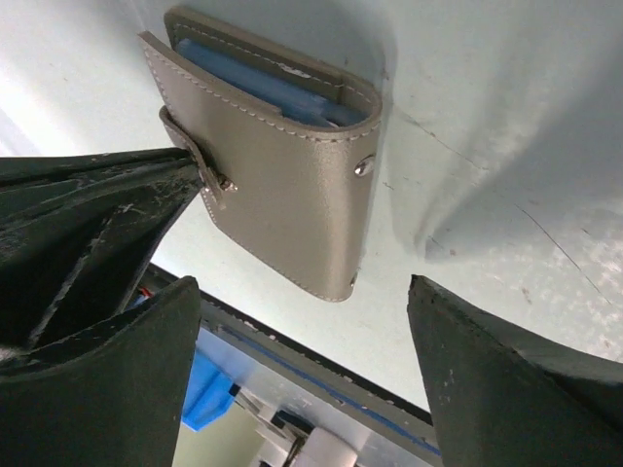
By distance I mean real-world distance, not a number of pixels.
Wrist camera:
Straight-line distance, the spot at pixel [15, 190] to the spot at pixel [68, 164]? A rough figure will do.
0.02 metres
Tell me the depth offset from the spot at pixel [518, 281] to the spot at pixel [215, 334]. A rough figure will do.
0.35 metres
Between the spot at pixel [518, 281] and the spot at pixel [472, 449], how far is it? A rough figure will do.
0.06 metres
